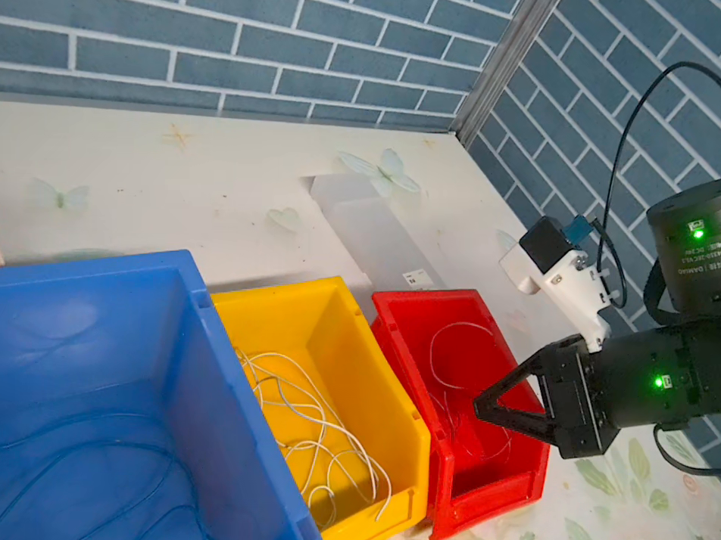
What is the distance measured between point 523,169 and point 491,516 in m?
0.551

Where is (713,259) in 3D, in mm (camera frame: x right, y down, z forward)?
(174, -5, 234)

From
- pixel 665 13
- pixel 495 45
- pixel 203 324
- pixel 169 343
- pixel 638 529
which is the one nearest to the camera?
pixel 203 324

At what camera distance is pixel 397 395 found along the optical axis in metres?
0.352

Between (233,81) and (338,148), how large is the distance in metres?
0.137

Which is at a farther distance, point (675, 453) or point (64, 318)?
point (675, 453)

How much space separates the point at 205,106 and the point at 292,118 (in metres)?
0.115

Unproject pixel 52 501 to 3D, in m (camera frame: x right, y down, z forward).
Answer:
(-0.174, 0.125, 0.306)

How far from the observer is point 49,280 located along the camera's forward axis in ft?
0.898

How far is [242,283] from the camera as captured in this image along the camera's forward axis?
462 millimetres

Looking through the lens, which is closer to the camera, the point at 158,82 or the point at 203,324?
the point at 203,324

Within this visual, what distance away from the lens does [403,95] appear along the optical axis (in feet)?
2.497

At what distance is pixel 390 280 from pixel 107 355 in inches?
10.50

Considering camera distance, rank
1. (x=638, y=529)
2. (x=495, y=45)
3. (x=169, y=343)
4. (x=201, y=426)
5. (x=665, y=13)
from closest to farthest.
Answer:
(x=201, y=426)
(x=169, y=343)
(x=638, y=529)
(x=665, y=13)
(x=495, y=45)

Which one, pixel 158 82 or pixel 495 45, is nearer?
pixel 158 82

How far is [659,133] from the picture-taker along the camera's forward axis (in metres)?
0.626

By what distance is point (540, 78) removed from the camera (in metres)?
0.749

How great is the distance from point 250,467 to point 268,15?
1.552 feet

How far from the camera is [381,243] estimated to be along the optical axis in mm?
543

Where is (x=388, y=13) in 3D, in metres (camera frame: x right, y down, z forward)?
(0.038, -0.291, 0.646)

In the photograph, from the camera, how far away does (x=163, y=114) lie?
0.564 metres

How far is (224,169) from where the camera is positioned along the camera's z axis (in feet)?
1.798

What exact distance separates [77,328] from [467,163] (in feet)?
1.968
